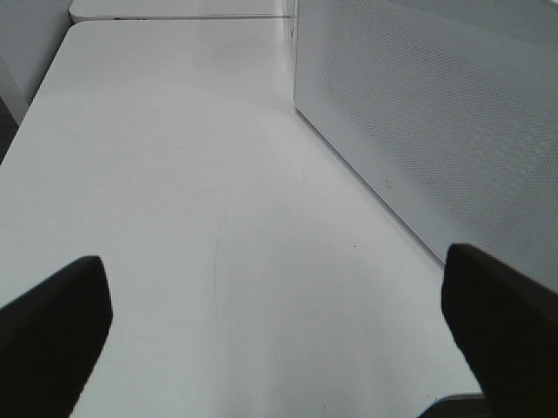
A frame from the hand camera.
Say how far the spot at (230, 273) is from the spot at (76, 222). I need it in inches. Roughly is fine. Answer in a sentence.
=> The spot at (76, 222) lies at a distance from the spot at (230, 273) of about 7 in.
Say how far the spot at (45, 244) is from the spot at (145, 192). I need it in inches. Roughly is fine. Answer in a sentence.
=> The spot at (145, 192) lies at a distance from the spot at (45, 244) of about 4 in.
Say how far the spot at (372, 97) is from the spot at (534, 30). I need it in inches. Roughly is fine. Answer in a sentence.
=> The spot at (534, 30) lies at a distance from the spot at (372, 97) of about 6 in.
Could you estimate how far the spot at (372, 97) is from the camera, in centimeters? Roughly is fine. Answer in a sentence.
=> In this image, the depth of the spot at (372, 97) is roughly 39 cm.
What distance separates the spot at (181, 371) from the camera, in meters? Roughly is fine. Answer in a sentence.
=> In camera coordinates, the spot at (181, 371) has a depth of 0.34 m.
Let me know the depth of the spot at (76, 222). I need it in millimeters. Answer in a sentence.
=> Seen from the camera, the spot at (76, 222) lies at a depth of 435 mm.
